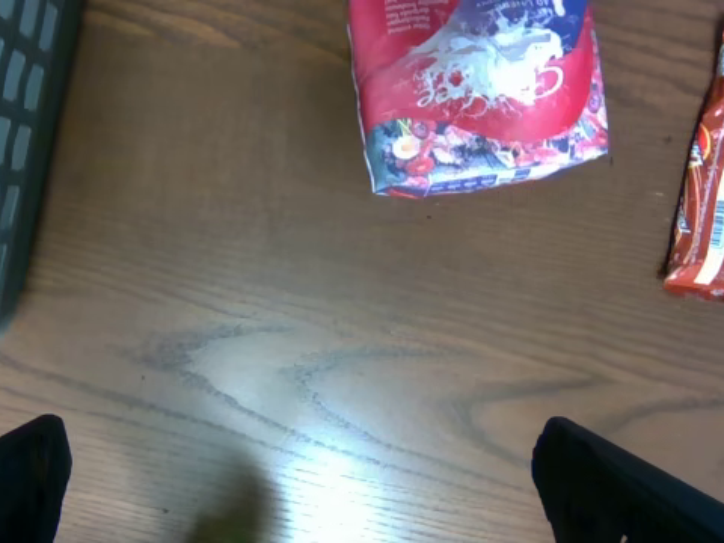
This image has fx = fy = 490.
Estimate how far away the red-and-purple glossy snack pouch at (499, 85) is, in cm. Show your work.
True size ≈ 13.3 cm
Edges: (359, 101), (600, 74)
Size in the image = sqrt((600 - 359)^2 + (101 - 74)^2) = 243 px
Depth = focal length * true size / size in the image = 490 * 13.3 / 243 = 26.8 cm
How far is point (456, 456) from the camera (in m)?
0.338
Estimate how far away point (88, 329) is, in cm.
34.8
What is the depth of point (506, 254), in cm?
32.8
